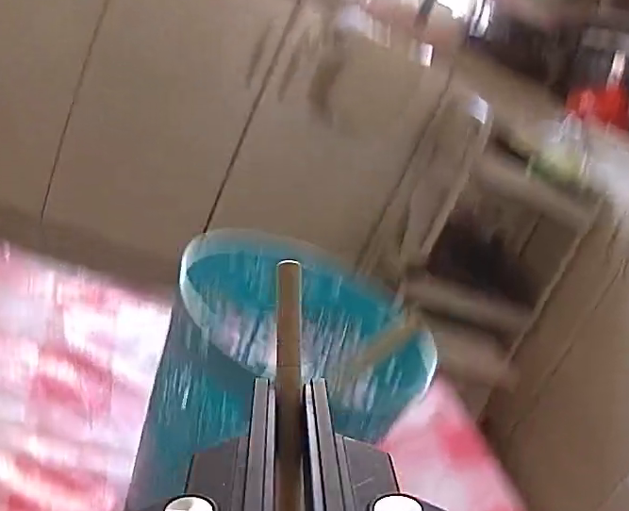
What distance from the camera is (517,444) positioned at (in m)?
1.22

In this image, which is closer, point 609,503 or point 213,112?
point 609,503

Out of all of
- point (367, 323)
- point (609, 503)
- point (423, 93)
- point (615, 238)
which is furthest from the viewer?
point (423, 93)

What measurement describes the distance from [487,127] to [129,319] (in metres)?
0.81

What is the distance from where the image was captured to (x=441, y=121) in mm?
1219

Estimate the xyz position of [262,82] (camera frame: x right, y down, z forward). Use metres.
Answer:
(-0.106, -0.362, 1.177)

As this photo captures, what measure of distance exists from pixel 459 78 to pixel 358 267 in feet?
1.66

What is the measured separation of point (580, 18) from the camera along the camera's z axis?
160.8cm

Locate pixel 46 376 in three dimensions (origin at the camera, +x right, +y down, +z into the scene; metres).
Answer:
(-0.180, 0.083, 0.357)

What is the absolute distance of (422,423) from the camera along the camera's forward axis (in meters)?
0.51

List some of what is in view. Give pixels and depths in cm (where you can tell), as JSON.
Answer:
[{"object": "teal basket", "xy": [217, 395], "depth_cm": 23.5}, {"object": "wooden chopstick", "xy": [286, 486]}]

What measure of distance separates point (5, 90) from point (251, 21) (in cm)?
55.2

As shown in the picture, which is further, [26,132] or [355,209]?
[355,209]

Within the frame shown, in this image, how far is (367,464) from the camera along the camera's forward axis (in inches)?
3.78

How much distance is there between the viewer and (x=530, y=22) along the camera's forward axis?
4.707 feet

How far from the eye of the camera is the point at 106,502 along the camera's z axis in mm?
295

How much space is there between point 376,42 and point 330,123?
243 mm

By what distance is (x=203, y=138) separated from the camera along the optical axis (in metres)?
1.21
